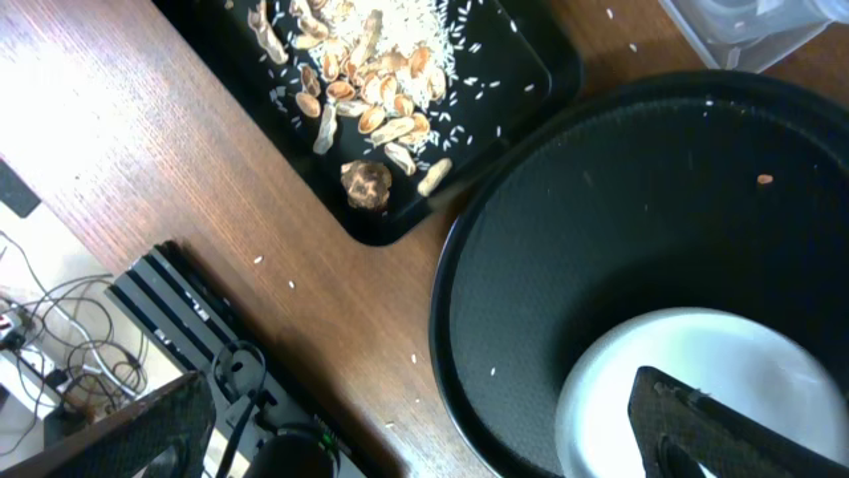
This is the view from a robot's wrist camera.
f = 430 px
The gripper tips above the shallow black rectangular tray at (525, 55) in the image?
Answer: no
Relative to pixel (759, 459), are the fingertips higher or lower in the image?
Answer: higher
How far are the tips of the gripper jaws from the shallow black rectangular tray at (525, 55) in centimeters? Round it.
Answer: 27
